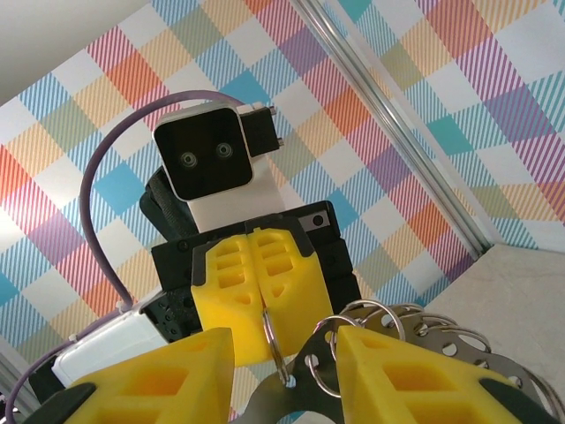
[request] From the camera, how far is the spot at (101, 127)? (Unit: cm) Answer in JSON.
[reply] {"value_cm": 75.7}
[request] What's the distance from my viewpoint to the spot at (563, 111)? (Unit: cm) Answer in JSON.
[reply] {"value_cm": 48.5}
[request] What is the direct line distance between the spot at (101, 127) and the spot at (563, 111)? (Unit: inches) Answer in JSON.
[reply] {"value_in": 33.0}
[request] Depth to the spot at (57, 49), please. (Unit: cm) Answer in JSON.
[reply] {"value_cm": 80.8}
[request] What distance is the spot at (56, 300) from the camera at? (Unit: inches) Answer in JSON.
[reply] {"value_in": 29.7}
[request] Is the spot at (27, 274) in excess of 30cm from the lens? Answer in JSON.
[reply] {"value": true}
